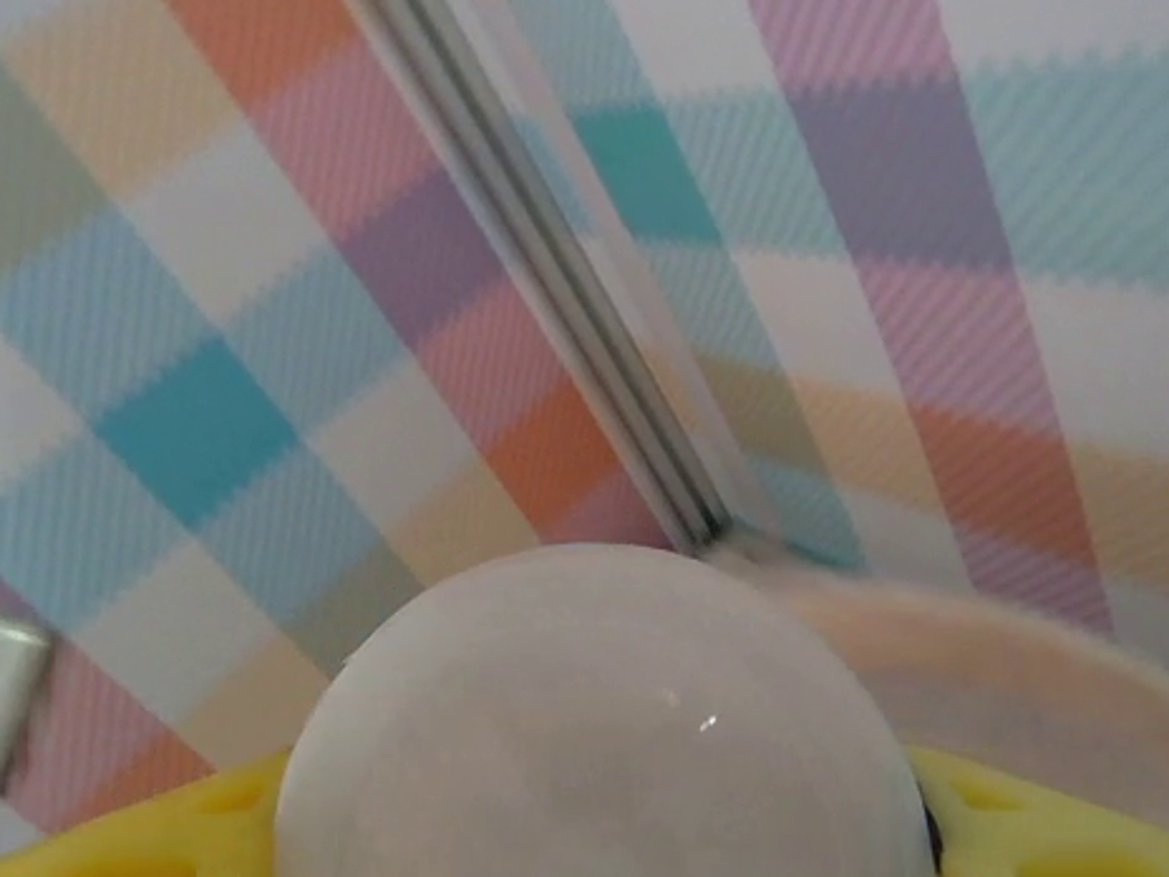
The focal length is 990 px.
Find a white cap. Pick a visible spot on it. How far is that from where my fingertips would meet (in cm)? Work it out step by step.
Where the fingertips would meet: at (603, 805), depth ≈ 9.3 cm
White cap: at (595, 800), depth ≈ 7.5 cm
Ahead = object depth - fingertip depth = 7.5 - 9.3 = -1.8 cm
Right of the fingertips ≈ -0.1 cm
Down from the fingertips ≈ -0.7 cm
Straight-line distance = √(ahead² + right² + down²) = √((-1.8)² + (-0.1)² + (-0.7)²) = 1.9 cm
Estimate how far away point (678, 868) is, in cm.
7.3
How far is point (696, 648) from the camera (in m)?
0.078
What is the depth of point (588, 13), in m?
0.482
